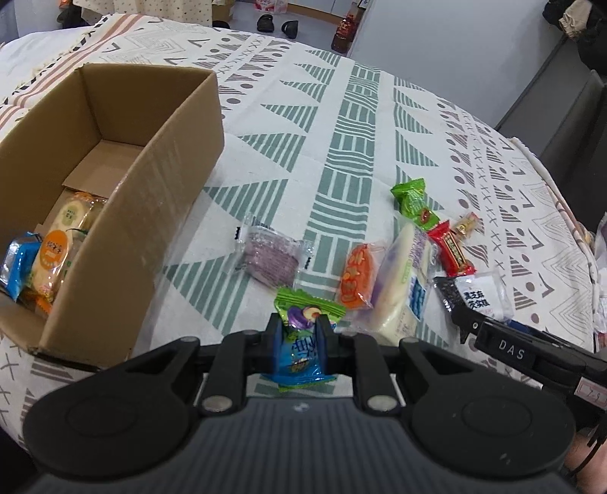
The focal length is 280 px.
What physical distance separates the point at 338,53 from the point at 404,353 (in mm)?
1927

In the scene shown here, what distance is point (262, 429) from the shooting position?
0.168 ft

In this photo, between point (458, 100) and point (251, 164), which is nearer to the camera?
point (251, 164)

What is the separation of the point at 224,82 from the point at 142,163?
0.30 metres

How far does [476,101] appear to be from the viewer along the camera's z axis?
1.17 metres

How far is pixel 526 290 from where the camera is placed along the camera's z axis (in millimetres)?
277

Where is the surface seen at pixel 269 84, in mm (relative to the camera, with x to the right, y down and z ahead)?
(-45, -244, 356)

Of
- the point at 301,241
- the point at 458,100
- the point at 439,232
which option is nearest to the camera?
the point at 301,241

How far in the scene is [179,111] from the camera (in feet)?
0.45

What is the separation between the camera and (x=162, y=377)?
6.6 centimetres

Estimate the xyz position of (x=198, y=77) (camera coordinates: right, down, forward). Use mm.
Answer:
(-72, -125, 164)

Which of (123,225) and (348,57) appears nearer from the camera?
(123,225)

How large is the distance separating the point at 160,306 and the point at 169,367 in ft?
0.41

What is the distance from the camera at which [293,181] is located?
0.874 ft

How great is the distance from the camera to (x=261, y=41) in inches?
17.27

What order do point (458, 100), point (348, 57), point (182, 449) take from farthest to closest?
point (348, 57), point (458, 100), point (182, 449)

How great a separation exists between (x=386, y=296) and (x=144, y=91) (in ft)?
0.83

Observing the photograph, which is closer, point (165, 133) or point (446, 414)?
point (446, 414)

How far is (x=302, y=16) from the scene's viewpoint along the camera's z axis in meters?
1.80

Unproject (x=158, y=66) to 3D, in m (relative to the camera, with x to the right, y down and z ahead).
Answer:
(-0.107, -0.140, 0.159)

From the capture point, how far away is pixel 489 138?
44.7 cm

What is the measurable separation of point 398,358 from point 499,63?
1641 mm
